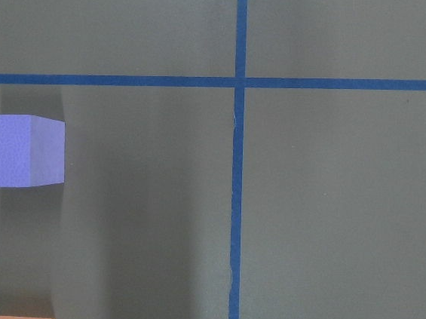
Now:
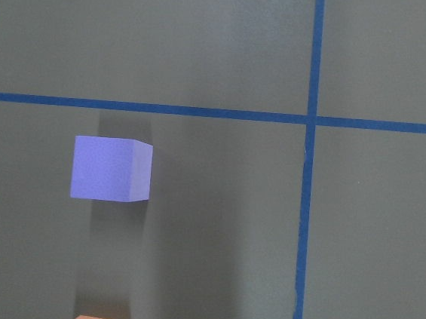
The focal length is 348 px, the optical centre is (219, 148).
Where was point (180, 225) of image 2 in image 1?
[102, 209]
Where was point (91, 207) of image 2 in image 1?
[0, 196]
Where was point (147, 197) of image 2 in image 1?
[61, 179]
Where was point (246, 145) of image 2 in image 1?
[169, 114]
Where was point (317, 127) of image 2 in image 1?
[246, 89]
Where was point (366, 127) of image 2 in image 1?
[298, 87]
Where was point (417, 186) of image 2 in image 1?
[355, 148]
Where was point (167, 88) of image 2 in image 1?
[77, 55]
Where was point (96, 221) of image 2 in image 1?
[7, 211]
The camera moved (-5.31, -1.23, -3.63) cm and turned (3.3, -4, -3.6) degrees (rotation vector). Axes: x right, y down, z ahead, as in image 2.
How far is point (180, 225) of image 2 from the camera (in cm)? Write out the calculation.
Match in image 1: (102, 209)
Lens distortion: small
With the camera's turn undone = (102, 209) rotated by (-3.3, 4, 3.6) degrees = (123, 222)
Disparity in x = 123 − 180 = -57 px
Pixels from centre = 123 − 219 = -96 px
Depth = (focal length × move right − pixels from centre × move ahead) ÷ disparity = (348 × (-5.31) − (-96) × (-3.63)) ÷ (-57) = (-1847.88 − 348.48) ÷ (-57) = -2196.36 ÷ (-57) = 38.5 cm
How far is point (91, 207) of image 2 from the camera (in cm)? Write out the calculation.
Match in image 1: (0, 196)
Lens distortion: small
With the camera's turn undone = (0, 196) rotated by (-3.3, 4, 3.6) degrees = (28, 202)
Disparity in x = 28 − 91 = -63 px
Pixels from centre = 28 − 219 = -191 px
Depth = (focal length × move right − pixels from centre × move ahead) ÷ disparity = (348 × (-5.31) − (-191) × (-3.63)) ÷ (-63) = (-1847.88 − 693.33) ÷ (-63) = -2541.21 ÷ (-63) = 40.3 cm
